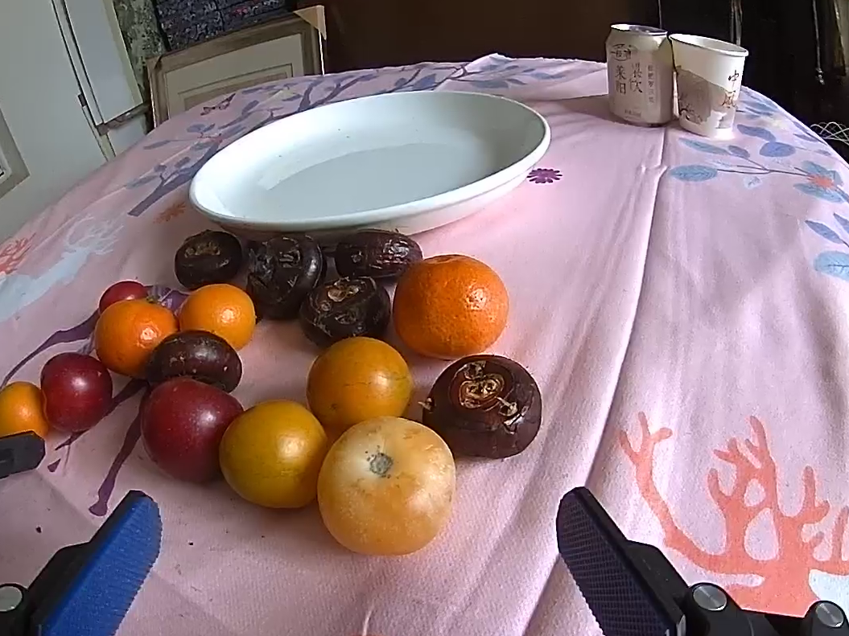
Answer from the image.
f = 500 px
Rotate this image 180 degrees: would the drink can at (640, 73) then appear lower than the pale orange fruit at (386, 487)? yes
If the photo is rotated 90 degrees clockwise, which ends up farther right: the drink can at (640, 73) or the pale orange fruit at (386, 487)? the drink can
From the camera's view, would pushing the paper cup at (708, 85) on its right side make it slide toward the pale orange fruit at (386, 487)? yes
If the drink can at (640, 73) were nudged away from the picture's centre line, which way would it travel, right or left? right
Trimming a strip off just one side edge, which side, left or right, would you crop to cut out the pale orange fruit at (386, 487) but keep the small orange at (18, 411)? right
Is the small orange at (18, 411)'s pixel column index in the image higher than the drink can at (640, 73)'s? no
